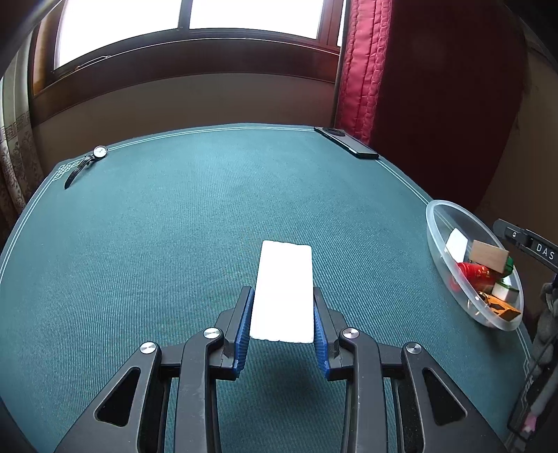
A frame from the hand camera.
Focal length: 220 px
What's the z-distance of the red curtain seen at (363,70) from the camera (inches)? 15.8 inches
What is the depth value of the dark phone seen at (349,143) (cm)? 42.8 centimetres
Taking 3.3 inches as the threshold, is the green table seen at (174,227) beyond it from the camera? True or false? True
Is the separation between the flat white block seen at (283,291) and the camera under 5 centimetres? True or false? False
